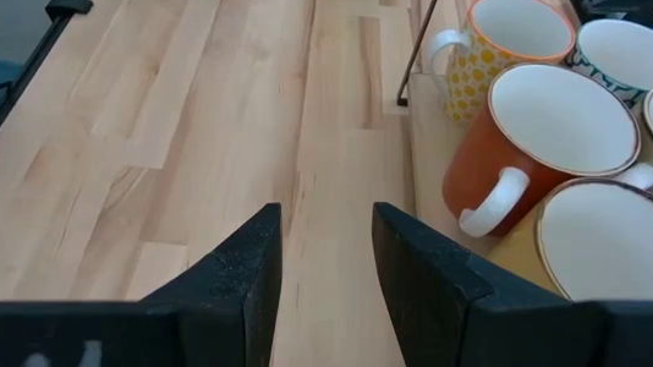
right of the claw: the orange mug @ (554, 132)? Yes.
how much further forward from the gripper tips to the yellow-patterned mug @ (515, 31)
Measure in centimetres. Roughly 27.3 cm.
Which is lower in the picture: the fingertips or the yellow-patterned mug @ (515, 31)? The fingertips are lower in the picture.
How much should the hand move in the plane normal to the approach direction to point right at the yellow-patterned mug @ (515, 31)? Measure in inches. Shift 7.4 in right and 1.2 in up.
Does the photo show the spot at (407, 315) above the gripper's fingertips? No.
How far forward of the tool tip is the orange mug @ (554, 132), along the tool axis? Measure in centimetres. Around 14.2 cm forward.
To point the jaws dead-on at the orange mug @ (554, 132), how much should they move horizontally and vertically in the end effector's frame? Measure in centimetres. Move the gripper 15.5 cm right and 2.2 cm down.
